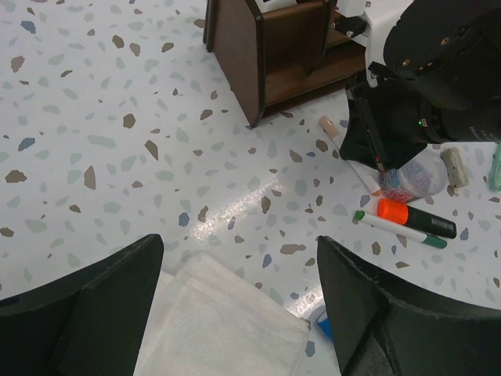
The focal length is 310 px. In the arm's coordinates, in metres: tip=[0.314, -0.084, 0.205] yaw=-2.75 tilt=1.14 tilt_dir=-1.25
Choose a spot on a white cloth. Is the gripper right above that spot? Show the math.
White cloth: at (213, 325)
Spot straight below the gripper: (220, 262)
Gap right in the image: about -0.005 m
Gap up in the image: about -0.059 m
Image right, in the arm's axes = (cos(yaw), sin(yaw)) = (cos(-2.75), sin(-2.75)) = (-0.924, -0.382)
Image up, in the arm's axes = (-sin(yaw), cos(yaw)) = (0.382, -0.924)
Move = gap right * image right + gap up * image up = -0.005 * (-0.924, -0.382) + (-0.059) * (0.382, -0.924) = (-0.018, 0.056) m
New position = tip + move = (0.314, -0.084) + (-0.018, 0.056) = (0.296, -0.028) m
Distance to move = sqrt((-0.018)^2 + 0.056^2) = 0.059 m
Lined up (within 0.02 m)? 0.059 >= 0.02, so no
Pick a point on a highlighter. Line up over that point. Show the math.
Highlighter: at (395, 211)
Spot straight below the gripper: (220, 262)
Gap right in the image: about 0.213 m
Gap up in the image: about 0.062 m
Image right, in the arm's axes = (cos(yaw), sin(yaw)) = (cos(-2.75), sin(-2.75)) = (-0.924, -0.382)
Image up, in the arm's axes = (-sin(yaw), cos(yaw)) = (0.382, -0.924)
Move = gap right * image right + gap up * image up = 0.213 * (-0.924, -0.382) + 0.062 * (0.382, -0.924) = (-0.173, -0.139) m
New position = tip + move = (0.314, -0.084) + (-0.173, -0.139) = (0.141, -0.223) m
Distance to move = sqrt((-0.173)^2 + (-0.139)^2) = 0.222 m
Lined up already (within 0.02 m)? 0.222 >= 0.02, so no
